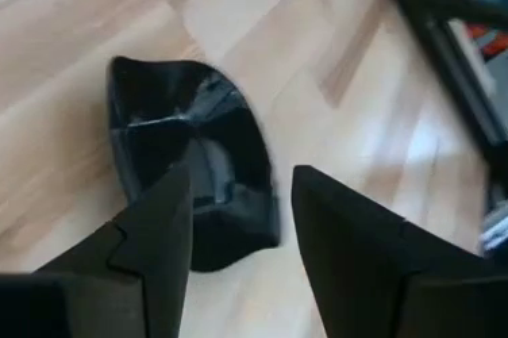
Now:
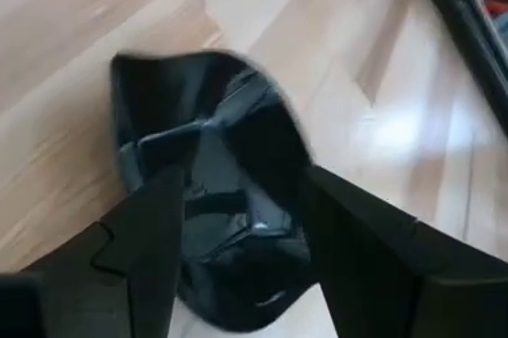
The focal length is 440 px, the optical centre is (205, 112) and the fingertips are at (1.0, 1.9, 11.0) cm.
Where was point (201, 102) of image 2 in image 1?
[178, 100]
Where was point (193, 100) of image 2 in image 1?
[172, 98]
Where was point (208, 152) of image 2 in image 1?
[179, 138]
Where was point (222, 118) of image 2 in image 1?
[194, 113]
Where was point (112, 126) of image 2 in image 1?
[106, 113]
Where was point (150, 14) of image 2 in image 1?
[139, 27]
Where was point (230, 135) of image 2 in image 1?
[202, 128]
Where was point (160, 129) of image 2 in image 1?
[144, 119]
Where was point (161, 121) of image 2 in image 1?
[146, 112]
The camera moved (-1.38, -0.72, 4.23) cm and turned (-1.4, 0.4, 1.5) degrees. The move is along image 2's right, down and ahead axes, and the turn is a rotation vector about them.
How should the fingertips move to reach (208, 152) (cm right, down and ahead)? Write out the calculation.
Match in image 1: (179, 138)
Lens distortion: small
With the camera's turn undone = (179, 138) rotated by (1.4, -0.4, -1.5) degrees = (176, 128)
Disparity in x = 176 - 208 = -32 px
Pixels from centre = 176 - 205 = -29 px
Depth = (focal length * move right - pixels from centre * move ahead) / disparity = (440 * (-1.38) - (-29) * 4.23) / (-32) = (-607.2 - (-122.67)) / (-32) = -484.53 / (-32) = 15.1 cm
Right of the camera = (x - centre x) * depth / focal length = (208 - 205) * 15.1 / 440 = 0.1 cm
Down from the camera = (y - centre y) * depth / focal length = (152 - 112) * 15.1 / 440 = 1.4 cm
Offset = (right, down, depth) - fingertips = (0.1, 1.4, 15.1) - (1.0, 1.9, 11.0) = (-0.9, -0.5, 4.1) cm
Between the fingers? no
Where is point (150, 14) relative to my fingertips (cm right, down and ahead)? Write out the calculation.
Match in image 1: (139, 27)
Lens distortion: small
With the camera's turn undone = (139, 27) rotated by (1.4, -0.4, -1.5) degrees = (133, 18)
Disparity in x = 133 - 150 = -17 px
Pixels from centre = 133 - 205 = -72 px
Depth = (focal length * move right - pixels from centre * move ahead) / disparity = (440 * (-1.38) - (-72) * 4.23) / (-17) = (-607.2 - (-304.56)) / (-17) = -302.64 / (-17) = 17.8 cm
Right of the camera = (x - centre x) * depth / focal length = (150 - 205) * 17.8 / 440 = -2.2 cm
Down from the camera = (y - centre y) * depth / focal length = (14 - 112) * 17.8 / 440 = -4.0 cm
Offset = (right, down, depth) - fingertips = (-2.2, -4.0, 17.8) - (1.0, 1.9, 11.0) = (-3.2, -5.9, 6.8) cm
Between the fingers? no
